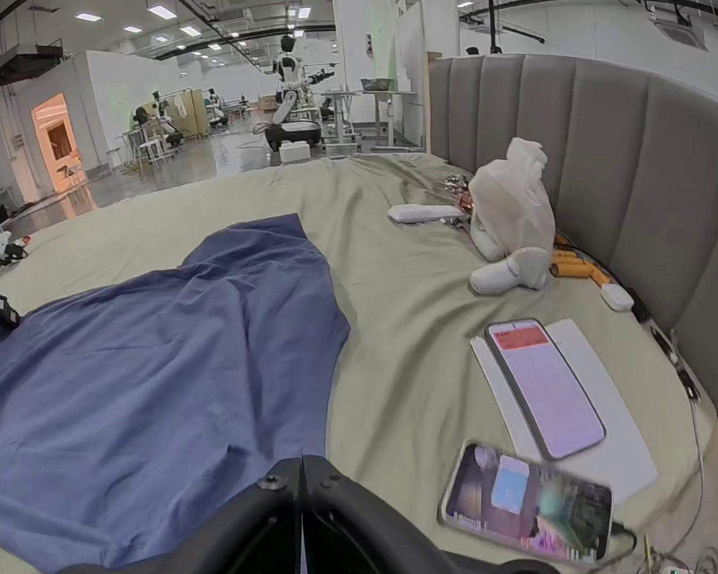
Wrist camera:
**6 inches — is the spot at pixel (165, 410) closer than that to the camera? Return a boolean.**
false

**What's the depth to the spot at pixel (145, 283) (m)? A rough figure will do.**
approx. 0.41 meters

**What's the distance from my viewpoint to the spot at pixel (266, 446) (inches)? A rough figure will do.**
approx. 9 inches

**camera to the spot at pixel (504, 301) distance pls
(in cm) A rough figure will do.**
approx. 39 centimeters

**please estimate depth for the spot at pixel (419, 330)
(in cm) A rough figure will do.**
approx. 34 centimeters

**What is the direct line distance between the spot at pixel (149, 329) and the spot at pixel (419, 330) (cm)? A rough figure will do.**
approx. 33 centimeters

